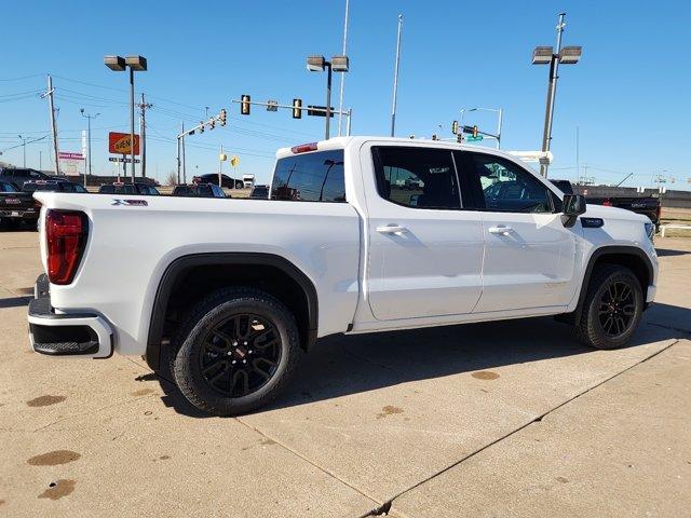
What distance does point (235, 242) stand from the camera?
134 inches

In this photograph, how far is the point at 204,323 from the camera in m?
3.43

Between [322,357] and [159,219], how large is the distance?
223cm

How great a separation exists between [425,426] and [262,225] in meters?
1.65

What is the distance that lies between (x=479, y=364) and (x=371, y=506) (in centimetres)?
248

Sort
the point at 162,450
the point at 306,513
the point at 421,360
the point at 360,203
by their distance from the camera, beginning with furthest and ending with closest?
the point at 421,360 → the point at 360,203 → the point at 162,450 → the point at 306,513

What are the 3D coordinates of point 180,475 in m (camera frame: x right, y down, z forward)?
(-0.86, 1.13, 2.90)

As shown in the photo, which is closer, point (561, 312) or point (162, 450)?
point (162, 450)

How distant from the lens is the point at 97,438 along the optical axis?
3.28m

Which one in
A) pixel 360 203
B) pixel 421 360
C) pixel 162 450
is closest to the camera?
pixel 162 450

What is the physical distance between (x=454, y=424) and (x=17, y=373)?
3.33 m

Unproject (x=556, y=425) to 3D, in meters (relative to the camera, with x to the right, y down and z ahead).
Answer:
(1.38, 1.09, 3.64)

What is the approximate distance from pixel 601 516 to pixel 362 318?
1.90 meters

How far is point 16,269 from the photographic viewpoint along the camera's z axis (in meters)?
9.06

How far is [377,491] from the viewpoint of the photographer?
281 cm

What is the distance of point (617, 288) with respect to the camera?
210 inches

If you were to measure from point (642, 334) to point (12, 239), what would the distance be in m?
14.2

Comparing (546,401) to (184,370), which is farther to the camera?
(546,401)

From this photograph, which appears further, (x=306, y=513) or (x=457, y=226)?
(x=457, y=226)

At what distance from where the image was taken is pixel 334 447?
326 centimetres

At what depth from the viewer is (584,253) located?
195 inches

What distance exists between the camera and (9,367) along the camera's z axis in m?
4.46

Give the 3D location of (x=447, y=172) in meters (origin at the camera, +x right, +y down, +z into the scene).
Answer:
(0.81, -0.69, 4.43)
